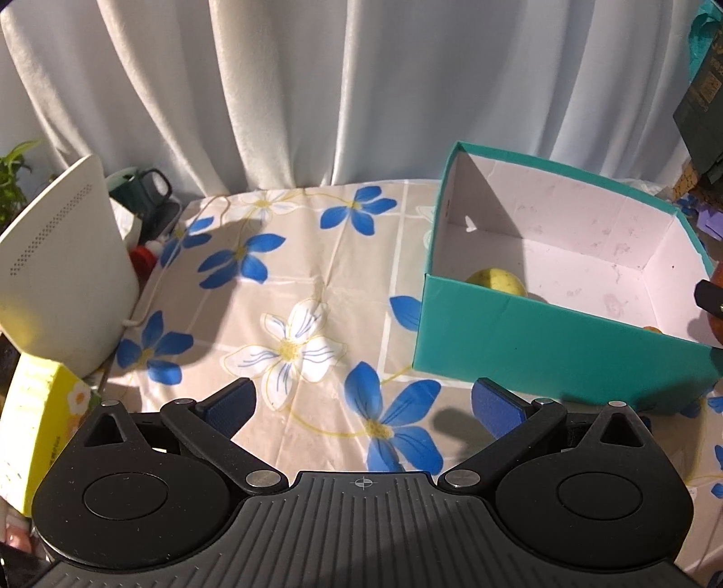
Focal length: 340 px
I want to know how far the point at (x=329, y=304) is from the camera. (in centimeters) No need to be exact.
about 32 centimeters
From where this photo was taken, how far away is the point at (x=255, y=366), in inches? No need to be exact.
about 11 inches
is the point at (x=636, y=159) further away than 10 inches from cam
yes
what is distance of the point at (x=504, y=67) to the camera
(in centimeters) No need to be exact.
about 35 centimeters
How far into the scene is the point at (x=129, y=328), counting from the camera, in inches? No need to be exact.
about 12 inches
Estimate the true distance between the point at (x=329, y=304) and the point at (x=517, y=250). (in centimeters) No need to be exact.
about 22 centimeters
